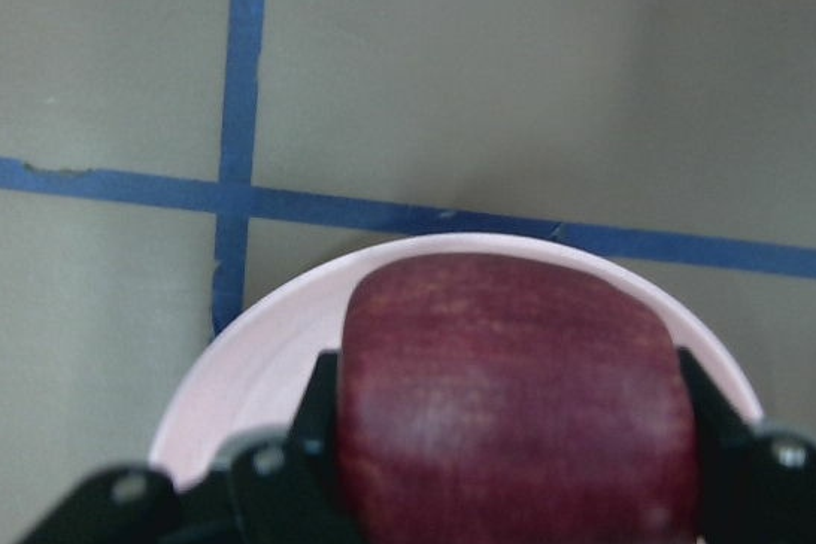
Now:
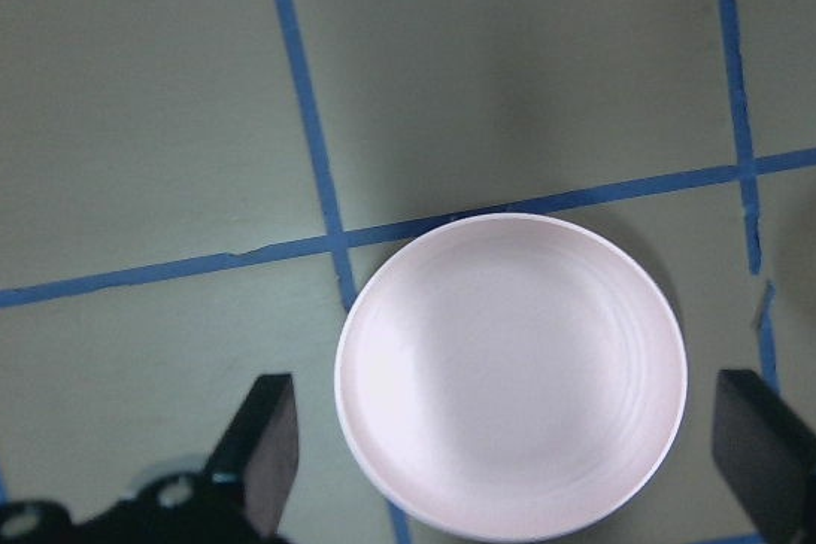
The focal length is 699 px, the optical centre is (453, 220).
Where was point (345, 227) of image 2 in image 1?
[255, 177]
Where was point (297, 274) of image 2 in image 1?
[143, 238]
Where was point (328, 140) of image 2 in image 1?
[269, 7]
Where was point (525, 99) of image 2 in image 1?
[653, 44]
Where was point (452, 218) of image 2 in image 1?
[455, 218]
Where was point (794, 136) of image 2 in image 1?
out of view
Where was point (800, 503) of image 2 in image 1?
on the gripper
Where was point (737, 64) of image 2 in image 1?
out of view
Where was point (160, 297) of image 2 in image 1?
out of view
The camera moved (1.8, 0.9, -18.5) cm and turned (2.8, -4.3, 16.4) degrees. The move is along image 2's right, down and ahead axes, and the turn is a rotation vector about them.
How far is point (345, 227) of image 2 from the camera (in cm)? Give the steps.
Same point in image 1: (255, 177)
Lens distortion: small
Without the rotation = (255, 177) rotated by (-2.8, 4.3, -16.4) degrees = (311, 260)
Disparity in x = 311 - 345 = -34 px
Pixels from centre = 311 - 453 = -142 px
Depth = (focal length * move right - pixels from centre * move ahead) / disparity = (699 * 1.8 - (-142) * (-18.5)) / (-34) = (1258.2 - 2627) / (-34) = -1368.8 / (-34) = 40.3 cm
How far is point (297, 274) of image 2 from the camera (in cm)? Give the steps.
Same point in image 1: (143, 238)
Lens distortion: small
Without the rotation = (143, 238) rotated by (-2.8, 4.3, -16.4) degrees = (224, 348)
Disparity in y = 348 - 274 = 74 px
Pixels from centre = 348 - 220 = 128 px
Depth = (focal length * move down - pixels from centre * move ahead) / disparity = (699 * 0.9 - 128 * (-18.5)) / 74 = (629.1 - (-2368)) / 74 = 2997.1 / 74 = 40.5 cm
